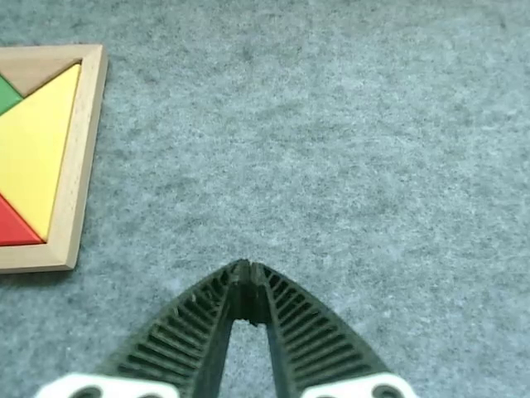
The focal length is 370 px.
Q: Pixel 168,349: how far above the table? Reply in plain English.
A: Measured up from the table, pixel 168,349 is at 2.7 inches.
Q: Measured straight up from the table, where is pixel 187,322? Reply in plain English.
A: Measured up from the table, pixel 187,322 is at 2.4 inches.
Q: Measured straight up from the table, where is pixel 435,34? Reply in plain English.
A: Relative to the table, the height of pixel 435,34 is 0.0 inches.
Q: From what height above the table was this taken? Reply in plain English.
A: The lens's height over the table is 6.4 inches.
